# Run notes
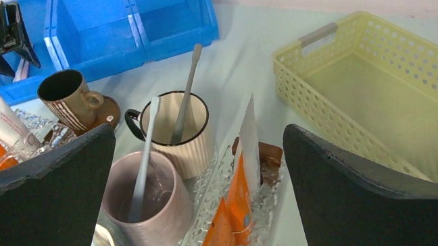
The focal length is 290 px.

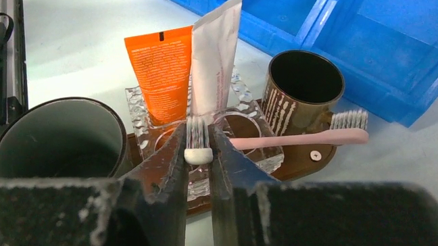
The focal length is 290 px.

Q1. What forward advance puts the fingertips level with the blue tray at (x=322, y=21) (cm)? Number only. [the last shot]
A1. 21.4

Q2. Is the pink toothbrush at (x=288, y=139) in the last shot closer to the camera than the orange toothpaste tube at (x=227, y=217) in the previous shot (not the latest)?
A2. Yes.

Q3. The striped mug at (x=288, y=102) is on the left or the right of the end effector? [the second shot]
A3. right

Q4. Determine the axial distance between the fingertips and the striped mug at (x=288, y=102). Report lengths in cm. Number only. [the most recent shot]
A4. 6.9

